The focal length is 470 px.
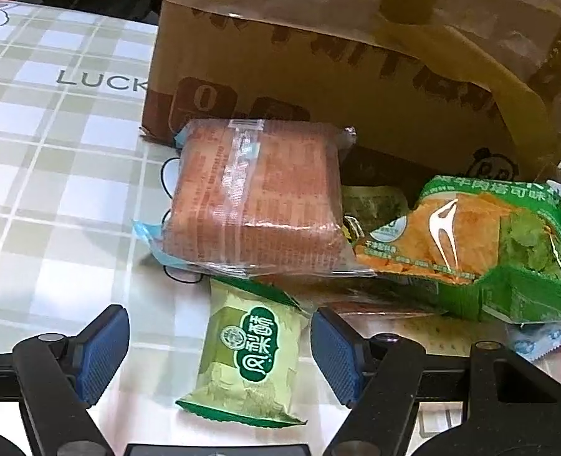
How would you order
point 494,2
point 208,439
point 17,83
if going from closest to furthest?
point 208,439 → point 494,2 → point 17,83

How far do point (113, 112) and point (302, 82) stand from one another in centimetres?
12.5

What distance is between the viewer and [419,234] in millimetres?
202

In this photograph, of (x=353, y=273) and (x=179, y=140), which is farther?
(x=179, y=140)

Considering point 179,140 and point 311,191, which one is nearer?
point 311,191

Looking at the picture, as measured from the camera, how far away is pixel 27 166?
0.722 feet

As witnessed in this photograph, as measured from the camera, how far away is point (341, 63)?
0.227 m

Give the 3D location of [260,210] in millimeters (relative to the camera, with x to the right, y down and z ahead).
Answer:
(-8, -7, 188)

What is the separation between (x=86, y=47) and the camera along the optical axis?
322mm

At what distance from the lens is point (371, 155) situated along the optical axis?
0.272m

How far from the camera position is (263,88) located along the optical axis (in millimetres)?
237

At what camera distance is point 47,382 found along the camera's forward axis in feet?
0.239

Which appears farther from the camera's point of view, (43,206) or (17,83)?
(17,83)

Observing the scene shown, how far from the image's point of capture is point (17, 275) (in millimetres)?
177

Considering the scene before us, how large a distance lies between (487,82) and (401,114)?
2.12 inches

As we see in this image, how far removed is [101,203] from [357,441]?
192 mm

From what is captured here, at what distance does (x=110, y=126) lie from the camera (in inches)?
10.37

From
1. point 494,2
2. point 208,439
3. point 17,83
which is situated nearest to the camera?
point 208,439

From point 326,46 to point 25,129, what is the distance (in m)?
0.179

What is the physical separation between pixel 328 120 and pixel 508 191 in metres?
0.106

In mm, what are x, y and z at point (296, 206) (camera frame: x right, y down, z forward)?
(7, -9, 192)

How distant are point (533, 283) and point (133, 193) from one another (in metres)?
0.200

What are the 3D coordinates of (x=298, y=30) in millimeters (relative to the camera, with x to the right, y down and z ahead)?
(11, -96, 213)
